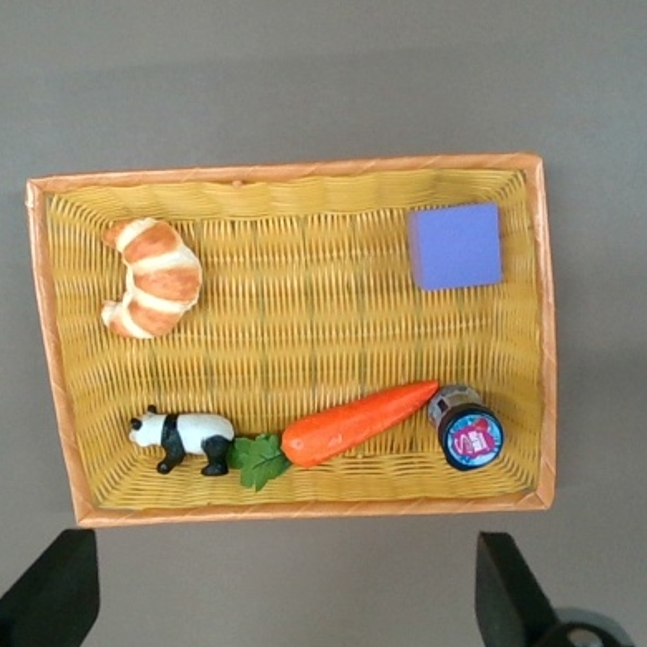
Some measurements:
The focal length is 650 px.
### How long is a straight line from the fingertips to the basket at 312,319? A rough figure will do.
About 40 centimeters.

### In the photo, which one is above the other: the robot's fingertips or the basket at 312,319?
The basket at 312,319.

